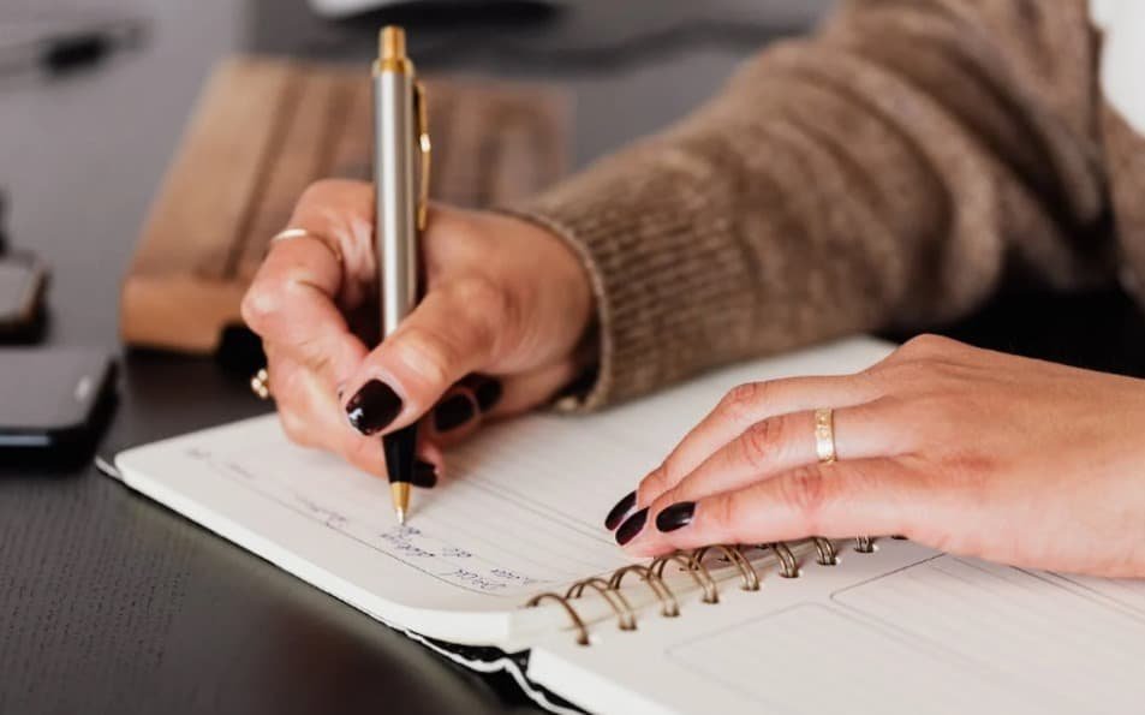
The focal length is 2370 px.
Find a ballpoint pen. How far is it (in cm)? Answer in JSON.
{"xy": [398, 220], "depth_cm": 61.0}
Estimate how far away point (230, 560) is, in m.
0.562
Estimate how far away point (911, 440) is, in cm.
53.1
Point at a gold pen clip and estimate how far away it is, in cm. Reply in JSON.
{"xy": [423, 153], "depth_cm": 61.9}
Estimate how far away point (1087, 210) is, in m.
0.791
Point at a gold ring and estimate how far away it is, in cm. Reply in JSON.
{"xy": [309, 234], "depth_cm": 62.0}
